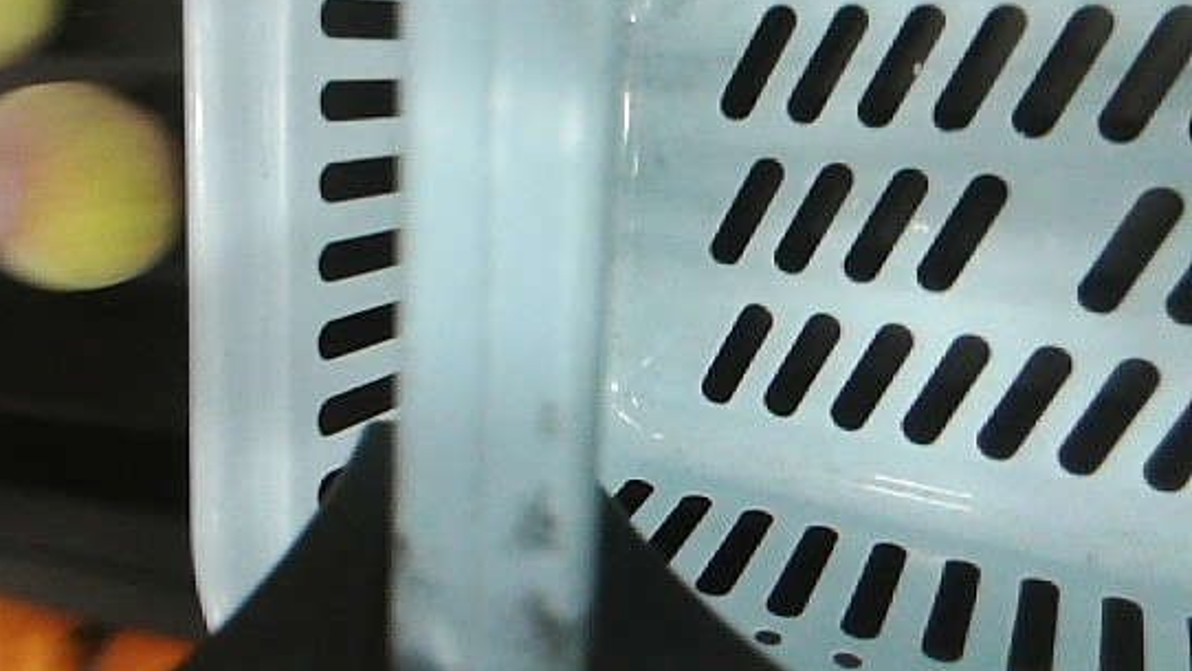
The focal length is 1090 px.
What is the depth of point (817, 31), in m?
0.28
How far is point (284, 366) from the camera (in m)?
0.23
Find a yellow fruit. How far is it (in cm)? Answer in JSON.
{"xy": [60, 170], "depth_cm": 38.6}
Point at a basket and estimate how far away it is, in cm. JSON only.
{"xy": [896, 399], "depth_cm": 28.4}
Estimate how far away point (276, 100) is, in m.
0.21
